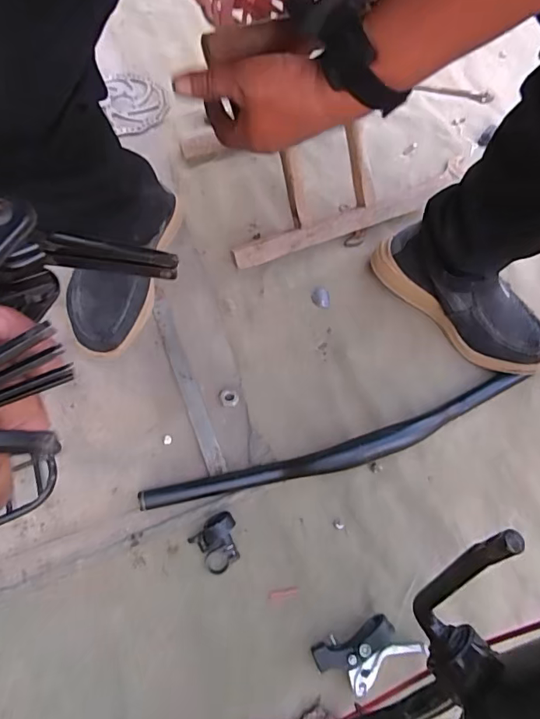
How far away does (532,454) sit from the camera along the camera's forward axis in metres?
0.56

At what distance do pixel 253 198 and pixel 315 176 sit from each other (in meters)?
0.12

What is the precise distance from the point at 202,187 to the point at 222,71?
365mm

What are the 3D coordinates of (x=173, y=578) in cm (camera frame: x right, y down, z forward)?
(-10.2, 23.2, 48.9)

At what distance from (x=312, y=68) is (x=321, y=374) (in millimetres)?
349

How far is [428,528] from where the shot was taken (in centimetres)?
52.2

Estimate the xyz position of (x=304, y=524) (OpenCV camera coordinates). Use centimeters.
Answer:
(3.8, 18.5, 51.7)

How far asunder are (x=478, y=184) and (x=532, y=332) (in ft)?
0.69

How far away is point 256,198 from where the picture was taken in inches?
28.09

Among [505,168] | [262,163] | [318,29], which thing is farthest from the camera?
[262,163]

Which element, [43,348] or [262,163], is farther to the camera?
[262,163]

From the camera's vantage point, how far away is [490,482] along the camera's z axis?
1.790ft

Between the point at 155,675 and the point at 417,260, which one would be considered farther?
the point at 417,260

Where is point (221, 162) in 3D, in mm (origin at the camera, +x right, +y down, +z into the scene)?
(-77, -312, 729)

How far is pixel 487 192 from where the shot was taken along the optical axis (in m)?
0.45

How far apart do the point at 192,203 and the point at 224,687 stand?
615mm

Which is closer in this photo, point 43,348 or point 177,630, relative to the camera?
point 43,348

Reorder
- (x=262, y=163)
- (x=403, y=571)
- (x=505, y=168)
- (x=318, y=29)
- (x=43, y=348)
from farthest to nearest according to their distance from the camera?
(x=262, y=163) → (x=403, y=571) → (x=505, y=168) → (x=318, y=29) → (x=43, y=348)

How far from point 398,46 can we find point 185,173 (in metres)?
0.50

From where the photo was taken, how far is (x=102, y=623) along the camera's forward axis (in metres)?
0.47

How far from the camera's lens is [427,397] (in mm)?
572

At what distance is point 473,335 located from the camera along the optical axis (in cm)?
58.5

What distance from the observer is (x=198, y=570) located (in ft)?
1.61
